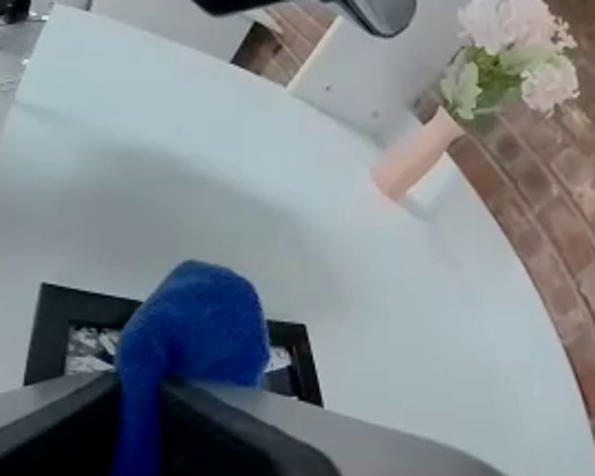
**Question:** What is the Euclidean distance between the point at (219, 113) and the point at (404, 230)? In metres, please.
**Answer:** ~0.276 metres

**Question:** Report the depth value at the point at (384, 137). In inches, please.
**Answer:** ~25.9 inches

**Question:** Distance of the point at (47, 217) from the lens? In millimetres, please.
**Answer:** ~141 millimetres

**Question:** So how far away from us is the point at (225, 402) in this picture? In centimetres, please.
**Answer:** ~8.9 centimetres

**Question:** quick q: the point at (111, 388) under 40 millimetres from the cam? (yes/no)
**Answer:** No

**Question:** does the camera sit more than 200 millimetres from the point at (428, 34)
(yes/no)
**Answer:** Yes

